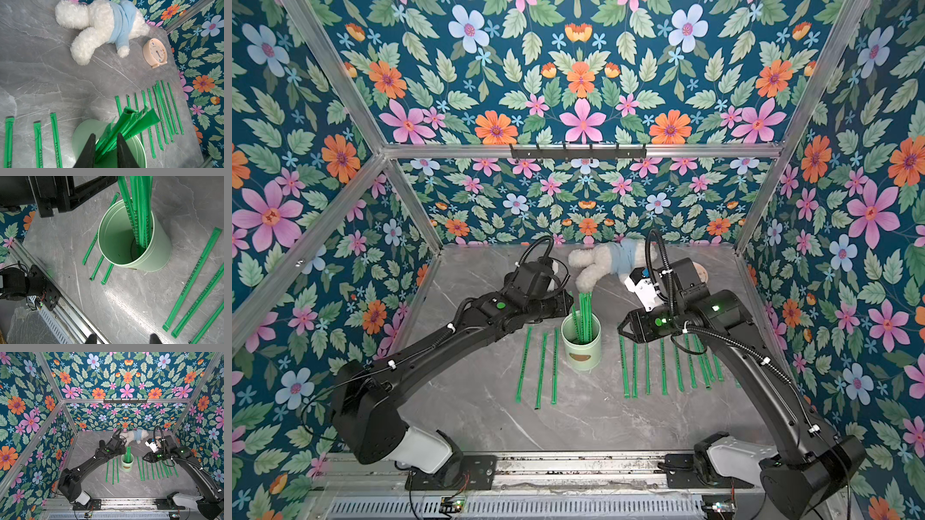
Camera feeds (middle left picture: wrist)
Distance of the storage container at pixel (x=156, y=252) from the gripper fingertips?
Around 173 millimeters

